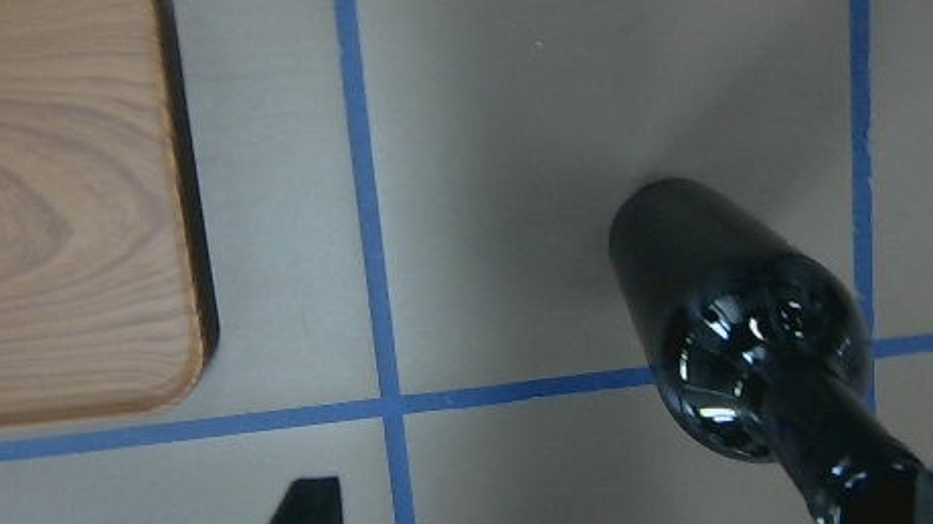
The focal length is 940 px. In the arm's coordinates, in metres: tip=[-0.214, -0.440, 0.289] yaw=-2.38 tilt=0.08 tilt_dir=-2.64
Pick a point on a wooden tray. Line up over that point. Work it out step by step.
Wooden tray: at (55, 290)
Going straight down, the gripper lands at: (534, 199)
Error right in the picture: about -0.230 m
Error up in the picture: about -0.037 m
Picture right, in the arm's axes = (cos(yaw), sin(yaw)) = (cos(-2.38), sin(-2.38)) = (-0.724, -0.690)
Picture up, in the arm's axes = (-sin(yaw), cos(yaw)) = (0.690, -0.724)
Move = error right * picture right + error up * picture up = -0.230 * (-0.724, -0.690) + (-0.037) * (0.690, -0.724) = (0.141, 0.185) m
New position = tip + move = (-0.214, -0.440) + (0.141, 0.185) = (-0.073, -0.255) m
Length of the move = sqrt(0.141^2 + 0.185^2) = 0.233 m
Already lined up (within 0.02 m)? 0.233 >= 0.02, so no
